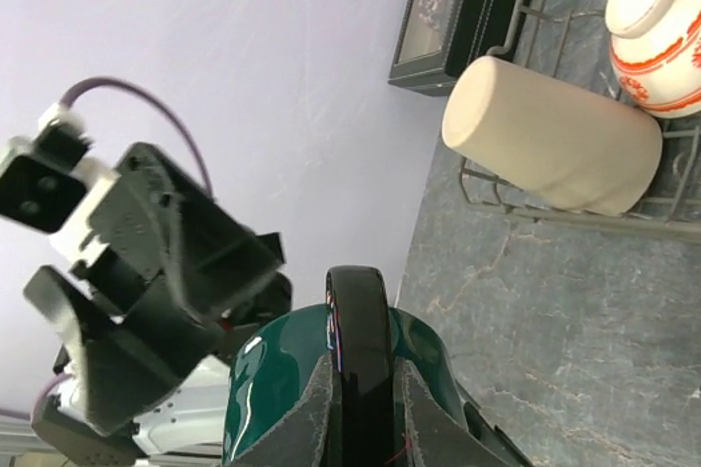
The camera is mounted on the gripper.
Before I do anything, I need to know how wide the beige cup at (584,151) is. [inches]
roughly 2.8 in
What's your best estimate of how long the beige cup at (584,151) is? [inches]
roughly 5.7 in
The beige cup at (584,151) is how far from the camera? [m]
roughly 0.330 m
